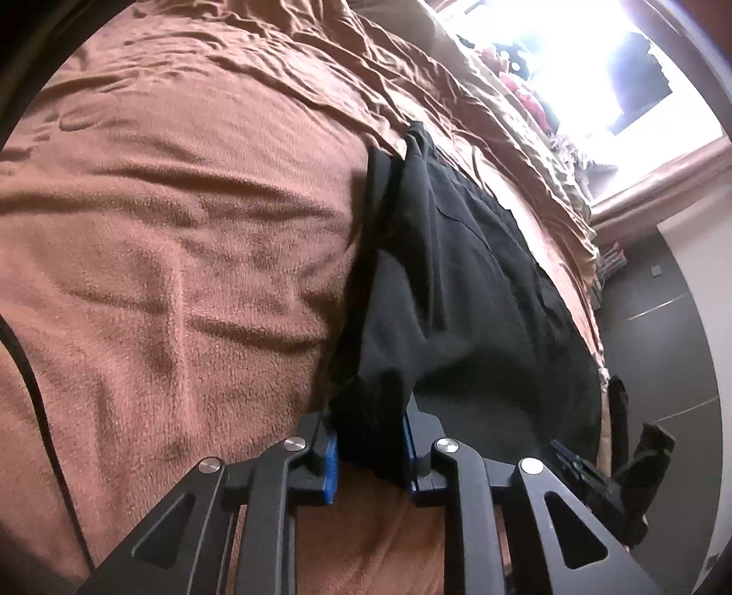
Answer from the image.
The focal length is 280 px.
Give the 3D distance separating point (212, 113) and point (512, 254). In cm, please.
34.3
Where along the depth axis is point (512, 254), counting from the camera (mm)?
301
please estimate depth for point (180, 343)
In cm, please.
10.4
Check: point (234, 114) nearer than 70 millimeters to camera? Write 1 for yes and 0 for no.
0
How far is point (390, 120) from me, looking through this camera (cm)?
32.8
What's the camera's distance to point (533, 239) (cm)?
55.9
